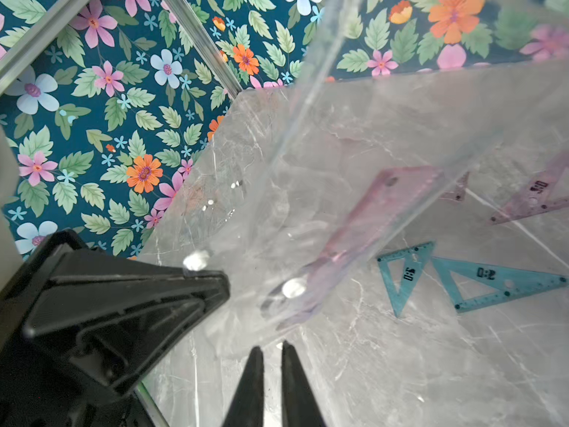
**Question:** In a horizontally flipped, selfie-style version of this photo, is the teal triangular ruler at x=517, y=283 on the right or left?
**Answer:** left

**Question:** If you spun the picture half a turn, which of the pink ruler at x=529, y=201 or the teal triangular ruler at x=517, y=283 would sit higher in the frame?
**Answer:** the teal triangular ruler

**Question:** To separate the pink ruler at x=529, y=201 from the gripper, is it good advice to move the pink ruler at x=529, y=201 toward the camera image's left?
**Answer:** no

